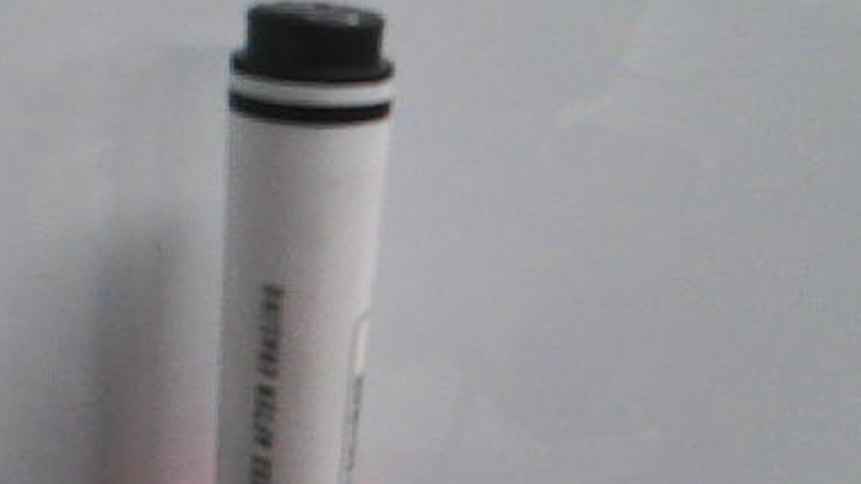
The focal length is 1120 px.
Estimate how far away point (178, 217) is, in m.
0.125
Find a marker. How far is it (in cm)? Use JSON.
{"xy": [312, 73], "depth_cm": 9.3}
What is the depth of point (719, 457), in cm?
18.6
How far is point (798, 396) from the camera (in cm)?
19.0
